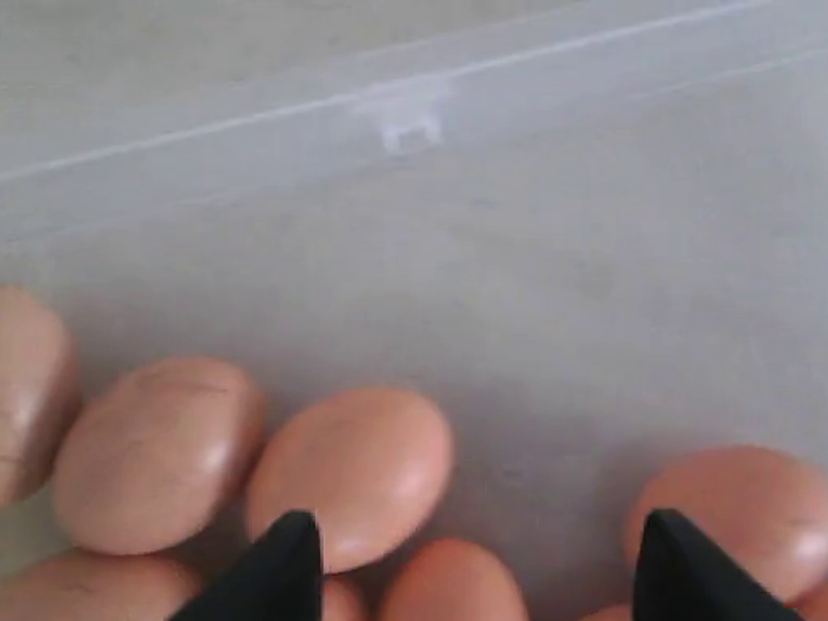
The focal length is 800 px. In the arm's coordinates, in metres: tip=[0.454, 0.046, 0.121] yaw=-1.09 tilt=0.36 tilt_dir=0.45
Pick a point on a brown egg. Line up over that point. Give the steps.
Brown egg: at (363, 460)
Where the gripper would land: (469, 463)
Error right in the picture ≈ -0.026 m
Error up in the picture ≈ 0.006 m
Picture right, in the arm's axes = (cos(yaw), sin(yaw)) = (cos(-1.09), sin(-1.09)) = (0.462, -0.887)
Picture up, in the arm's axes = (-sin(yaw), cos(yaw)) = (0.887, 0.462)
Move = error right × picture right + error up × picture up = -0.026 × (0.462, -0.887) + 0.006 × (0.887, 0.462) = (-0.007, 0.026) m
Target = tip + move = (0.454, 0.046) + (-0.007, 0.026) = (0.447, 0.072) m
Length of the move = √((-0.007)² + 0.026²) = 0.027 m
Lined up before moving (within 0.02 m)? 0.027 ≥ 0.02, so no
